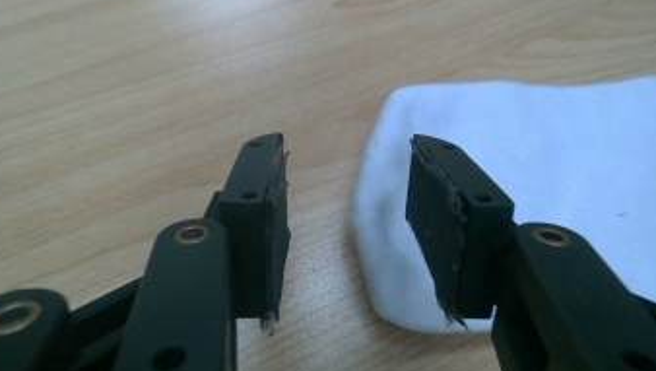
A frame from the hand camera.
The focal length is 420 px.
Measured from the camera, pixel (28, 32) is 6.4 inches away.
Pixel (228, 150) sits 5.6 inches from the camera.
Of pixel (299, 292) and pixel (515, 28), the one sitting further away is pixel (515, 28).
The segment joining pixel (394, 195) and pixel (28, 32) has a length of 6.2 inches.
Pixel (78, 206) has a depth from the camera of 5.1 inches.
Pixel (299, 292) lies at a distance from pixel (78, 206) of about 2.9 inches.
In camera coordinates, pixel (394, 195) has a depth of 5.0 inches.
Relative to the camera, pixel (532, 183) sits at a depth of 5.6 inches.
